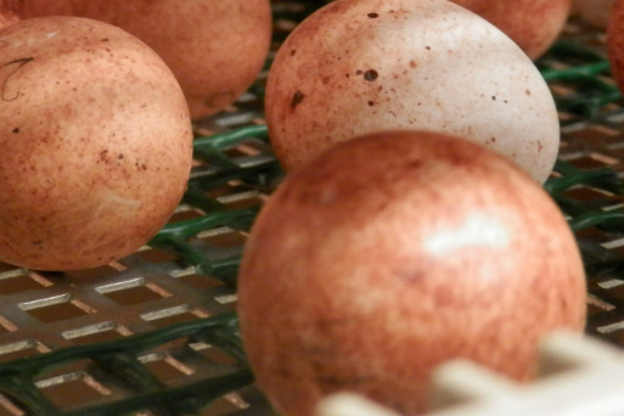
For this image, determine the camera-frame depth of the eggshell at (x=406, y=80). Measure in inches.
roughly 10.2 inches
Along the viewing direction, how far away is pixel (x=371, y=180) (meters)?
roughly 0.208 meters
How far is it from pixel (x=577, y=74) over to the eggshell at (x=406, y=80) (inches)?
roughly 2.5 inches
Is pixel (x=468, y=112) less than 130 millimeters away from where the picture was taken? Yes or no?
no
